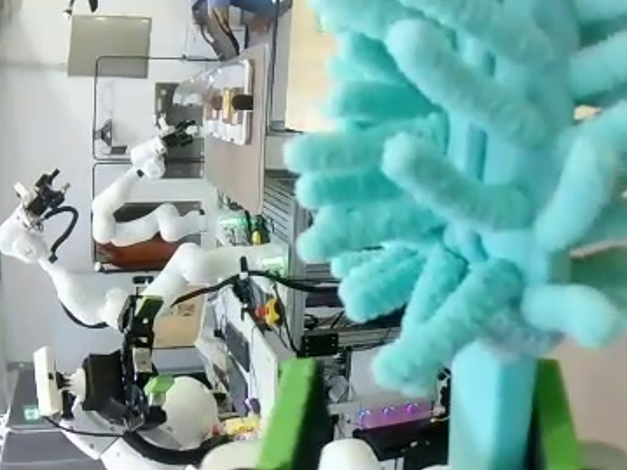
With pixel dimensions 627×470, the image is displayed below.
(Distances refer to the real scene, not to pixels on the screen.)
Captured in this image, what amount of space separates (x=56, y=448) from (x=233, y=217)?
3.353 meters

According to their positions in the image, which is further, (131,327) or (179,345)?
(179,345)

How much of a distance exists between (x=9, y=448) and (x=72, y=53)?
3.671 meters

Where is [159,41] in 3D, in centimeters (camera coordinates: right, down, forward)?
(-154.0, -188.2, 589.6)

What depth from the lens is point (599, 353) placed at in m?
0.692

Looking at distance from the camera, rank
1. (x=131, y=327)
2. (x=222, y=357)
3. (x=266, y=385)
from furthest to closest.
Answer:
(x=222, y=357)
(x=266, y=385)
(x=131, y=327)

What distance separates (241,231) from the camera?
2941 mm

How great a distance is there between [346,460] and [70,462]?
470.3 cm

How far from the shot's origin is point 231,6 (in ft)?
7.813

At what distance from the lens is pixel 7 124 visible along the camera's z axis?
564.8 cm

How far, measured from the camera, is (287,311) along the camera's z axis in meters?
2.351

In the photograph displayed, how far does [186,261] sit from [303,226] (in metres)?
0.436

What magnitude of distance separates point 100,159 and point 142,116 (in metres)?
0.591

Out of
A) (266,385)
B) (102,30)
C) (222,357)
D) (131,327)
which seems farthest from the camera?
(102,30)

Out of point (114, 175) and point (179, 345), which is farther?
point (114, 175)

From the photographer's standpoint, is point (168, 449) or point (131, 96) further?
point (131, 96)

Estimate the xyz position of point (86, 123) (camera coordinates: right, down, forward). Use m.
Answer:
(-2.239, -1.080, 5.867)

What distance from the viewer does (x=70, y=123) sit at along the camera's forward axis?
5.826 m

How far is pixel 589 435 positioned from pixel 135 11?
19.667ft

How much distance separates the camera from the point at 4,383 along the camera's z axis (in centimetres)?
598.3

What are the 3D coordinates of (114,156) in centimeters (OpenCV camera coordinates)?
(-197.3, -76.6, 600.2)

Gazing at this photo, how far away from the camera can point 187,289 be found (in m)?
2.262

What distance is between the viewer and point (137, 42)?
19.170 ft
